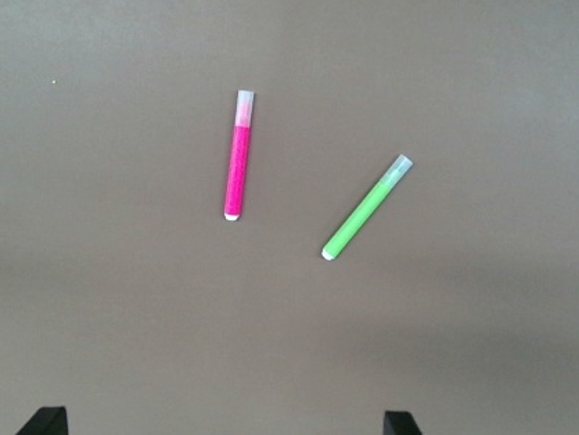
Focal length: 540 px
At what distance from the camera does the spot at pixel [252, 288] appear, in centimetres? 58.8
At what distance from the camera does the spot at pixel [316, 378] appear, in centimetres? 61.0
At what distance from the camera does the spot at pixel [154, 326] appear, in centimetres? 59.8
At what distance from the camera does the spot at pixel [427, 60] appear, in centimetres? 53.8
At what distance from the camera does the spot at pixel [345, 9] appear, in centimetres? 52.8
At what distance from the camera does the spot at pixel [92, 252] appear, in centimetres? 58.1
